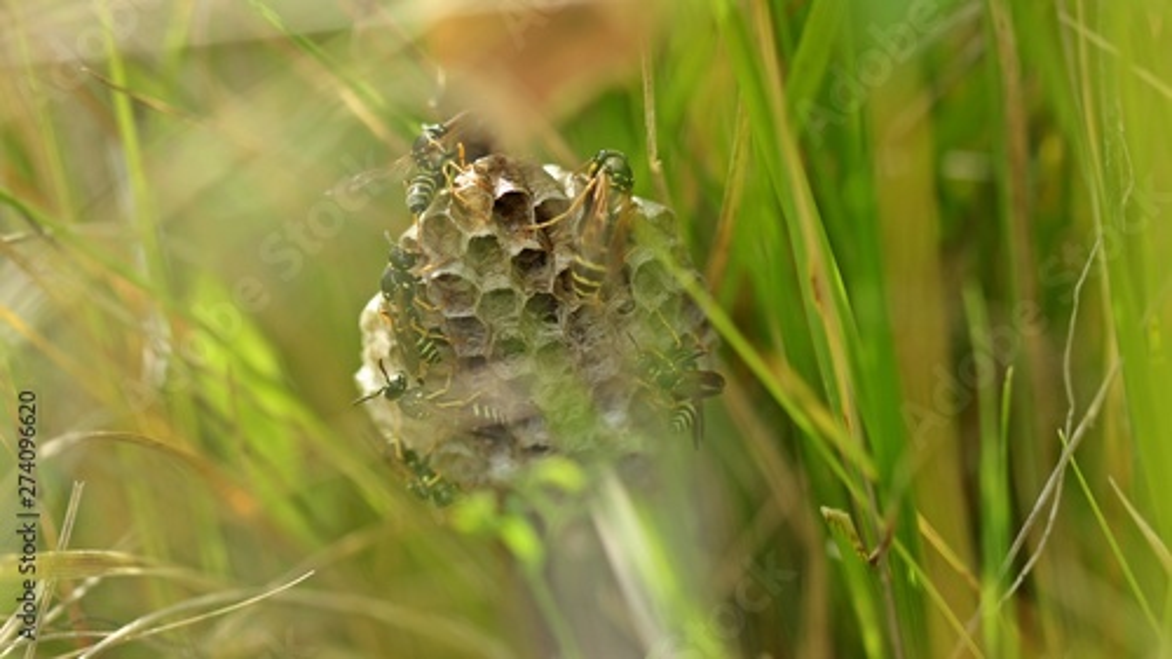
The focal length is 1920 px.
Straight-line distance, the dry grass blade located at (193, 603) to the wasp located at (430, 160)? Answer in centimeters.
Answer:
8.6
